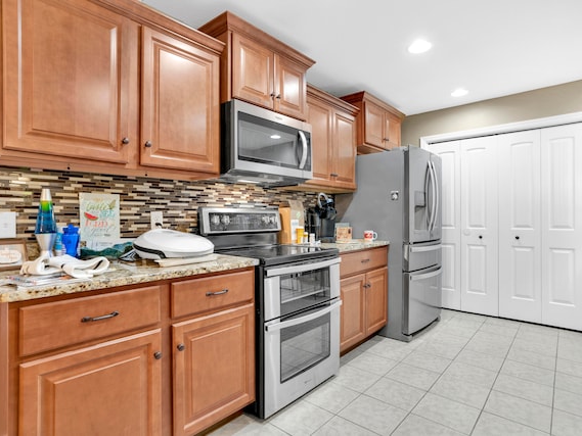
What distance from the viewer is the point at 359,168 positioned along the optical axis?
11.0ft

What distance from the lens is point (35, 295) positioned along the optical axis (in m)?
1.03

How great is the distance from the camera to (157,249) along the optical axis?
1.53 meters

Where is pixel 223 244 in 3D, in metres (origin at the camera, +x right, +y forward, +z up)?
(-0.48, 2.33, -0.19)

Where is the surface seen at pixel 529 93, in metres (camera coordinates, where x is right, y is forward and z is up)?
(2.45, 3.49, 1.29)

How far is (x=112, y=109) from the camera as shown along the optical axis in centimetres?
154

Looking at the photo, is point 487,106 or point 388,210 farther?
point 487,106

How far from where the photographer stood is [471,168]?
3838mm

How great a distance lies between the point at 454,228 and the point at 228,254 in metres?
3.03

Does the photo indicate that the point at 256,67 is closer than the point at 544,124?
Yes

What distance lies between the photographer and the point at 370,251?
289 centimetres

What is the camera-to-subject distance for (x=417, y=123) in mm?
4167

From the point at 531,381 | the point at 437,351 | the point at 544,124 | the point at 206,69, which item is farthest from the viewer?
the point at 544,124

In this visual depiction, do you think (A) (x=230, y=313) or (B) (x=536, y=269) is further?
(B) (x=536, y=269)

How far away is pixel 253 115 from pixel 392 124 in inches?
90.4

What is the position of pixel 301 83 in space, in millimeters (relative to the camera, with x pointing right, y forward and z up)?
(75, 2530, 1038)

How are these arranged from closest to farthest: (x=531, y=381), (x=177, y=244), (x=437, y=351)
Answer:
(x=177, y=244), (x=531, y=381), (x=437, y=351)

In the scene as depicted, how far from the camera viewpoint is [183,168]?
183 cm

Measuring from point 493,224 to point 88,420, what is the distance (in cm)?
396

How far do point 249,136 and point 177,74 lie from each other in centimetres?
54

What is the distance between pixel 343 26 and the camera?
223 centimetres

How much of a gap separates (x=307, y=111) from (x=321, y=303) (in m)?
1.49

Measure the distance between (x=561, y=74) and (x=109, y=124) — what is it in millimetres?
3759
